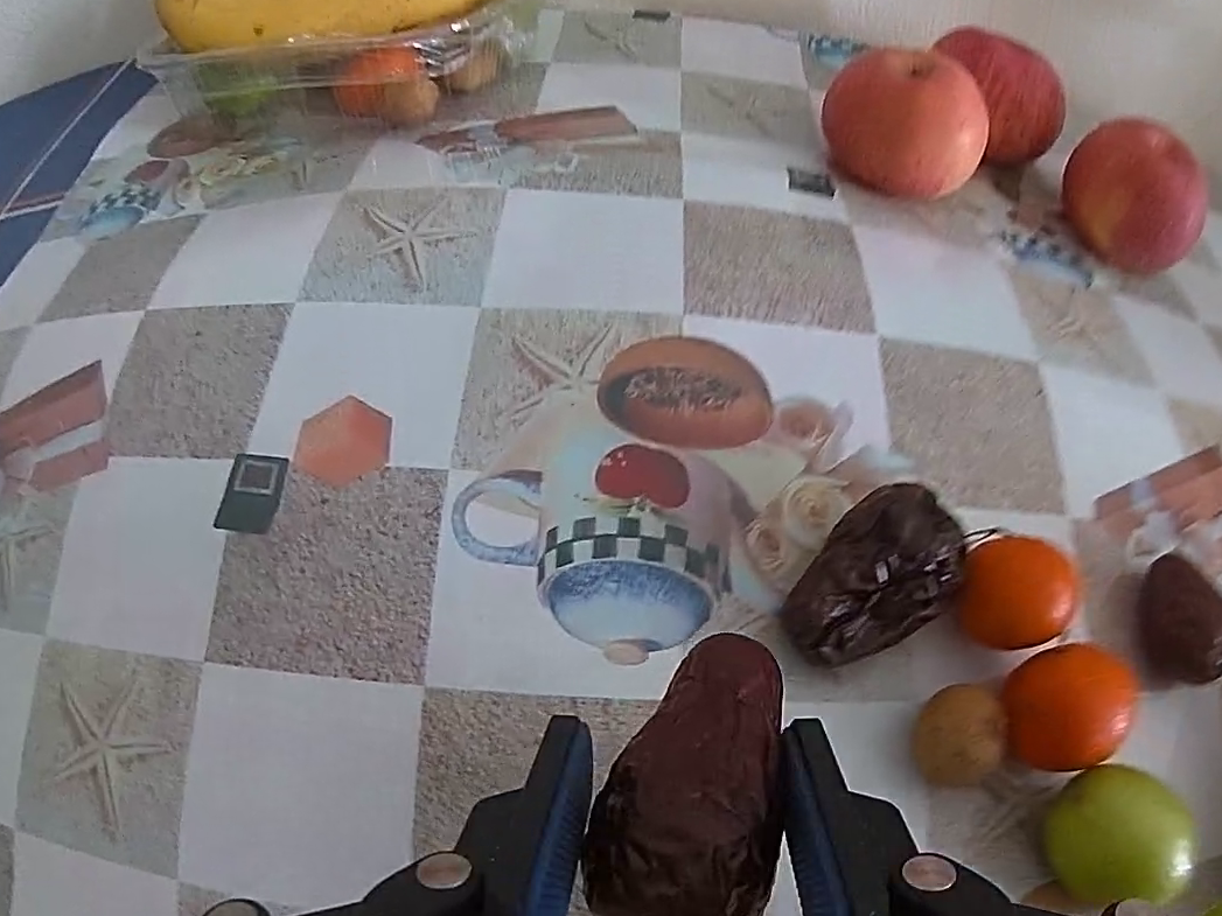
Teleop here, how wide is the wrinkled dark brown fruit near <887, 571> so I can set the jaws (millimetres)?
About 35 millimetres.
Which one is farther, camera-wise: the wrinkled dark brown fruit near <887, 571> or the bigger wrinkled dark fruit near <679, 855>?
I'd go with the wrinkled dark brown fruit.
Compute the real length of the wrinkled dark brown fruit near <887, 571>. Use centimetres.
5.4 centimetres or so.
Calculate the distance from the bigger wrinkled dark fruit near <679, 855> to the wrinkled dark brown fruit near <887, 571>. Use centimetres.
Around 10.5 centimetres, point to point.
